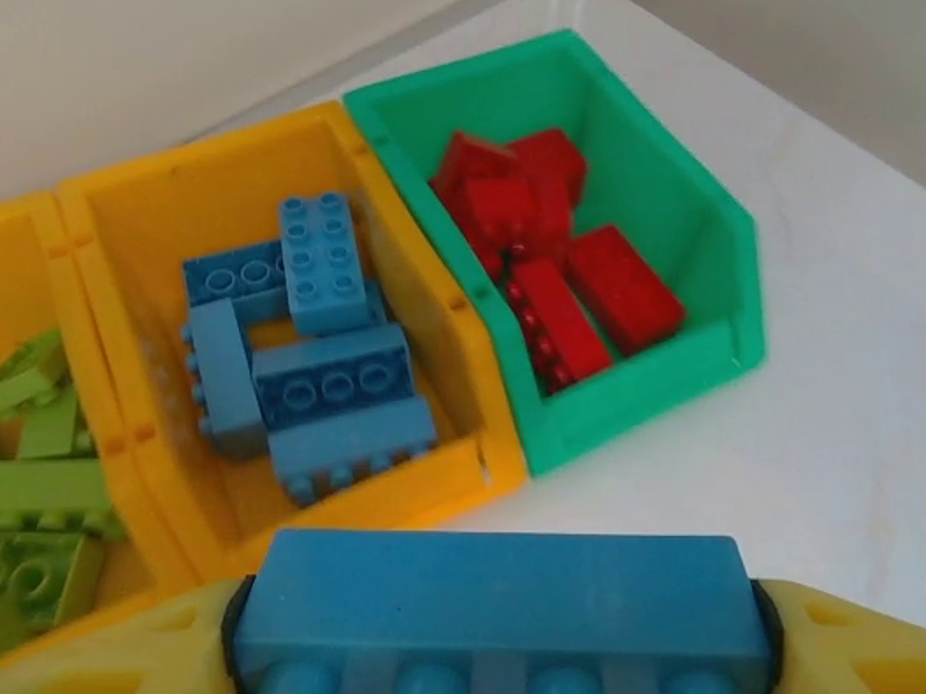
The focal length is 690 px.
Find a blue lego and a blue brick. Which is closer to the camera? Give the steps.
Blue lego: at (459, 659), depth ≈ 7.9 cm
Blue brick: at (232, 422), depth ≈ 27.2 cm
Comparison: 7.9 < 27.2
Closer: blue lego
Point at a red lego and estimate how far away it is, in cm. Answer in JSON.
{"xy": [626, 297], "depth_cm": 32.3}
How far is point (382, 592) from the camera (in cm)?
8.5
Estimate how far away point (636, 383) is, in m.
0.281
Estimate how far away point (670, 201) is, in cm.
30.8
